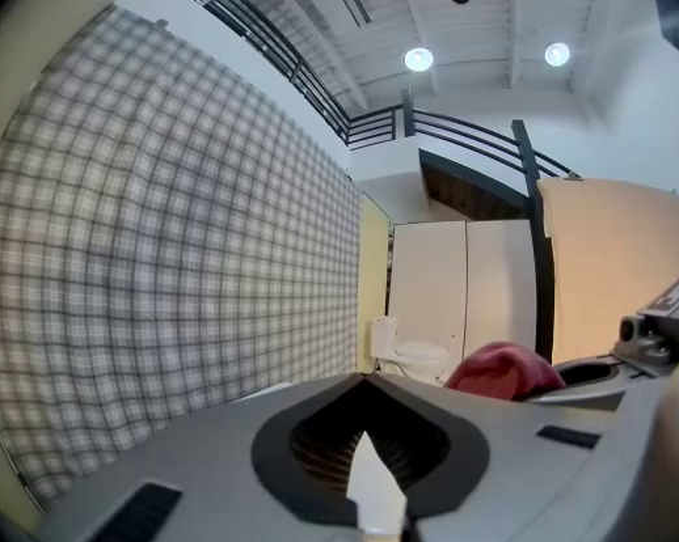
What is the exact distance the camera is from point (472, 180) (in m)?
1.65

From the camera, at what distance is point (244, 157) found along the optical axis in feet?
2.17

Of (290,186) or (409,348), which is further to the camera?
(409,348)

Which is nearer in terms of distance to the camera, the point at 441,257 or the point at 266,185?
the point at 266,185

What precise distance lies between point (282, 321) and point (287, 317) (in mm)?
36

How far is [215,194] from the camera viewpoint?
0.58m

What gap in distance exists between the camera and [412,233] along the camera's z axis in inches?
76.94

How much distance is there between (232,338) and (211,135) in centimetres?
69.2

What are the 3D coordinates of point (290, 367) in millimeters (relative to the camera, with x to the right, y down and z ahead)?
(-238, 454, 867)

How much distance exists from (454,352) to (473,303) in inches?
19.88

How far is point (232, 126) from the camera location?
0.60 metres

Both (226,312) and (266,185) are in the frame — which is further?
(266,185)

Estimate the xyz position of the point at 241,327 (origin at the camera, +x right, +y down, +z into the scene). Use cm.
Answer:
(-35.4, 20.2, 66.3)

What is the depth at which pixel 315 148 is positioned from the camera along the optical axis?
1059 mm

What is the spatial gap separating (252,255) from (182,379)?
471 mm

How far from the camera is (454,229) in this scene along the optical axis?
1.75 m

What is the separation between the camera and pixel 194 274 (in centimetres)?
52.4

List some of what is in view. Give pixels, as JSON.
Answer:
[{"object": "cloth", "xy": [502, 371]}]
